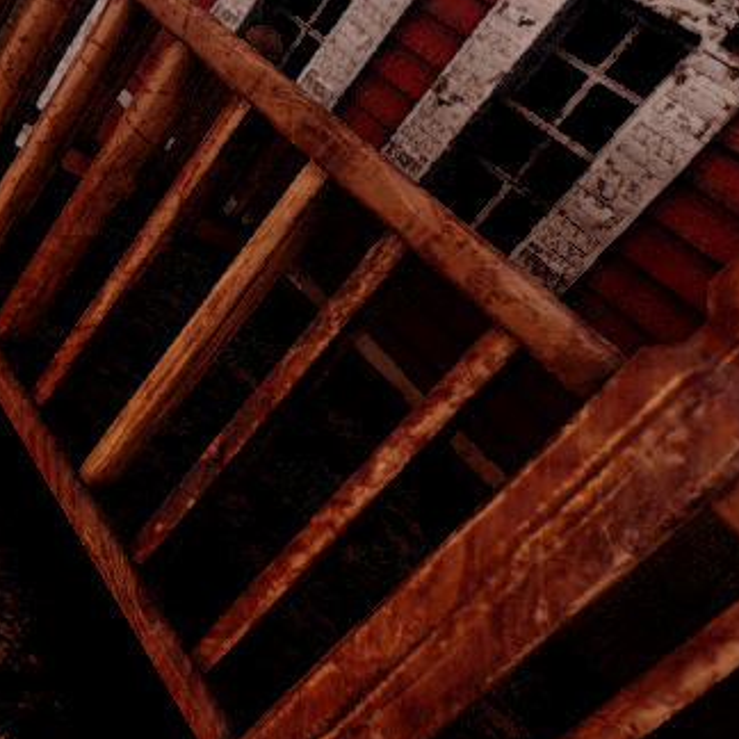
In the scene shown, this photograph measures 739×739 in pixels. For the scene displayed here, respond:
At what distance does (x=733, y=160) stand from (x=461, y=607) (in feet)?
11.9

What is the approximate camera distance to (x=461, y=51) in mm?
4557

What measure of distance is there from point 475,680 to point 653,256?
347 cm

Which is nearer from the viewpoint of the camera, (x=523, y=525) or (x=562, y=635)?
(x=523, y=525)

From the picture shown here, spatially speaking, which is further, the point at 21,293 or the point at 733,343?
the point at 21,293

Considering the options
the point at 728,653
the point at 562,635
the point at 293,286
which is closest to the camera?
the point at 728,653

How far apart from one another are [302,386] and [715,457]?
0.53 metres

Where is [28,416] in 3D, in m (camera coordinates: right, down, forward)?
(-0.63, 0.09, 1.26)

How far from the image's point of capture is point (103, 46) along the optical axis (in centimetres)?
136

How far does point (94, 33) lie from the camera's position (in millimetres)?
1359

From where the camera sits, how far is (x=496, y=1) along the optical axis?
457 centimetres

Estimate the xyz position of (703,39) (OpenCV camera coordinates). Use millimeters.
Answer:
(1566, -1556, 3946)

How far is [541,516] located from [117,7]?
117cm

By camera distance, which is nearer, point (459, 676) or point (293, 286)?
point (459, 676)

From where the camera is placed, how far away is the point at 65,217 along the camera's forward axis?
132 centimetres

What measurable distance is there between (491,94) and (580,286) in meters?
1.24

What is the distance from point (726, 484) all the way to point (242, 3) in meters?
5.52

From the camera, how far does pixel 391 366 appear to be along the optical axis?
4446 millimetres

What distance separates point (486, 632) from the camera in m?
0.82

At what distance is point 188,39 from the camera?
4.00ft

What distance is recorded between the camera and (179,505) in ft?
3.58

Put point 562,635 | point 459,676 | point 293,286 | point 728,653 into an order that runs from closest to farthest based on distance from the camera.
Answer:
point 728,653 → point 459,676 → point 562,635 → point 293,286

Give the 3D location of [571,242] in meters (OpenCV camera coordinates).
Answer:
(1.01, -0.63, 4.07)
